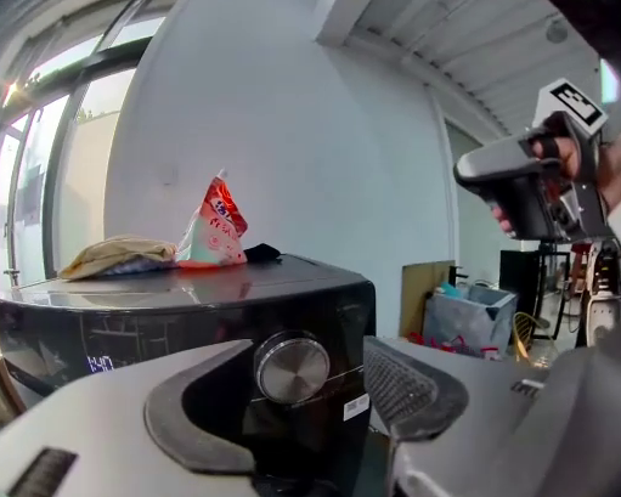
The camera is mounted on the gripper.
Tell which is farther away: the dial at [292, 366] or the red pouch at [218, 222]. red pouch
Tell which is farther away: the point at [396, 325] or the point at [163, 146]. point at [396, 325]
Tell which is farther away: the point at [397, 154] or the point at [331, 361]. point at [397, 154]
